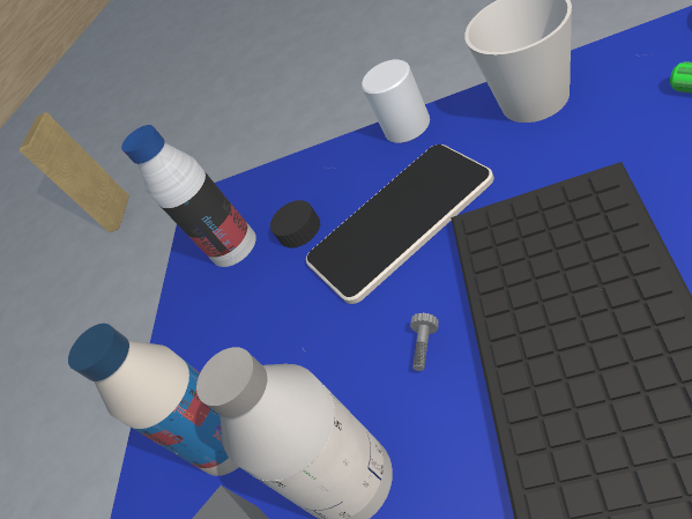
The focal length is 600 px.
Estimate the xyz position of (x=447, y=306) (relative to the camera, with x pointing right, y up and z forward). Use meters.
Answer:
(0.073, -0.034, 0.428)

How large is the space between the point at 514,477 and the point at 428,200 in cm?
24.0

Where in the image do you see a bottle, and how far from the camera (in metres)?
(190,197), 0.501 metres

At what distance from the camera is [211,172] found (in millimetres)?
1864

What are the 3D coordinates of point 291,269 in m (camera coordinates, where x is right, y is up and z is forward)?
(-0.046, -0.009, 0.522)

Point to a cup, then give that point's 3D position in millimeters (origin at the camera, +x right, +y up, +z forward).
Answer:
(530, 68), at (143, 147, 459)

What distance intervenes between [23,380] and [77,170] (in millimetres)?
600

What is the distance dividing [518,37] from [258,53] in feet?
6.144

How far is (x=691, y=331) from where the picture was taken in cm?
32.6

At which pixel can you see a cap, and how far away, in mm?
[295,223], 530 mm

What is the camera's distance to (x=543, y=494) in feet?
1.010

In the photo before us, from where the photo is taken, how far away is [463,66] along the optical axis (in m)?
1.664

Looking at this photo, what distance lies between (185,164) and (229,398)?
10.77 inches

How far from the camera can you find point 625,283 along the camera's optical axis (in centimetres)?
36.1

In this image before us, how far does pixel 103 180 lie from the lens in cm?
187.9

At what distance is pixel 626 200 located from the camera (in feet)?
1.307

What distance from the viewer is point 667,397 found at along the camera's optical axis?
31.1cm
